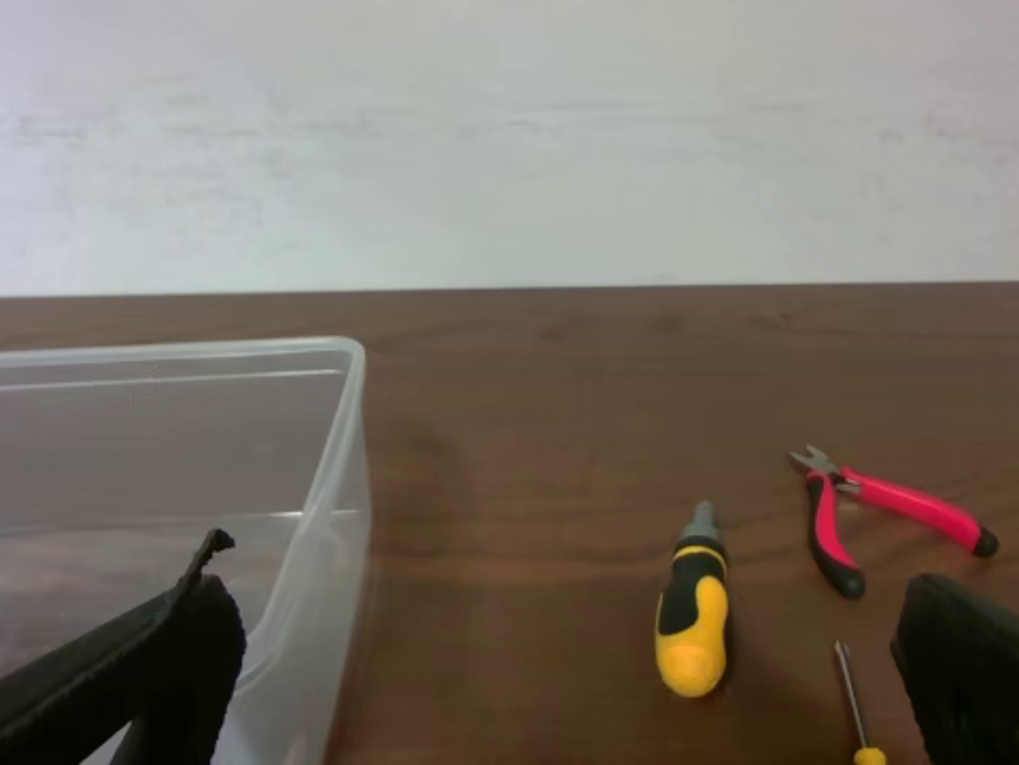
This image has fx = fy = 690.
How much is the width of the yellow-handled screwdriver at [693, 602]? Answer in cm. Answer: 2.7 centimetres
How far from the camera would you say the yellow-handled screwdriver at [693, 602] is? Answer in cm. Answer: 27.3 centimetres
